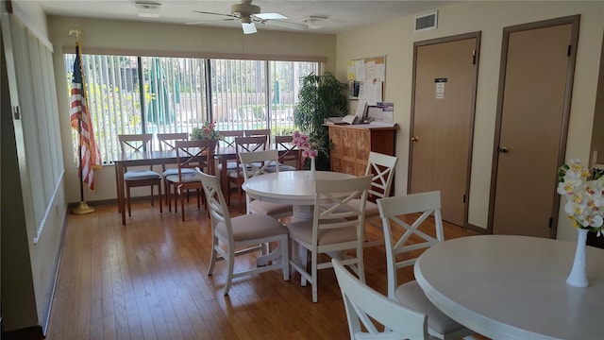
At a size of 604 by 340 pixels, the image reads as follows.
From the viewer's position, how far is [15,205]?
231 centimetres

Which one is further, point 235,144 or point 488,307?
point 235,144

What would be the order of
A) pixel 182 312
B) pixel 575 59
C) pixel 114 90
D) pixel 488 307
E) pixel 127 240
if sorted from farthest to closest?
pixel 114 90 > pixel 127 240 > pixel 575 59 > pixel 182 312 > pixel 488 307

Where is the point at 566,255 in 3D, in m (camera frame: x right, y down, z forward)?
(1.17, 0.38, 1.81)

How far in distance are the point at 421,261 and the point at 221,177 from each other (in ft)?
12.6

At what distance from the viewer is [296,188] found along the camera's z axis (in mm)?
3219

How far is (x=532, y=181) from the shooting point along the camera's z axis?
3.65 metres

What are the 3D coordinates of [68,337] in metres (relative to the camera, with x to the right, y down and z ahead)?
(-1.40, 1.00, 2.45)

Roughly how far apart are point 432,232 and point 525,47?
76.9 inches

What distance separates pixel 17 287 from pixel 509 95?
160 inches

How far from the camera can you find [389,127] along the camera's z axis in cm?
516

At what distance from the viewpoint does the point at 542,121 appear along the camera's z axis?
11.6 feet

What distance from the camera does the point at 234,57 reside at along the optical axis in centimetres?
586

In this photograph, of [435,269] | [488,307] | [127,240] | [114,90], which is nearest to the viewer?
[488,307]

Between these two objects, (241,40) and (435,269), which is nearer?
(435,269)

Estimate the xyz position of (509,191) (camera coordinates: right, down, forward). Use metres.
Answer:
(1.96, 0.20, 3.87)

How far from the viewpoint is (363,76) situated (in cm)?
584

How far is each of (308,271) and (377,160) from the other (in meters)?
1.26

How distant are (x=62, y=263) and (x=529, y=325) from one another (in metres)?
3.58

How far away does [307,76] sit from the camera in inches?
243

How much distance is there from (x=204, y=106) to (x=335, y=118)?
1939 millimetres

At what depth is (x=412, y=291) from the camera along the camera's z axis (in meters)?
2.02

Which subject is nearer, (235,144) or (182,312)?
(182,312)
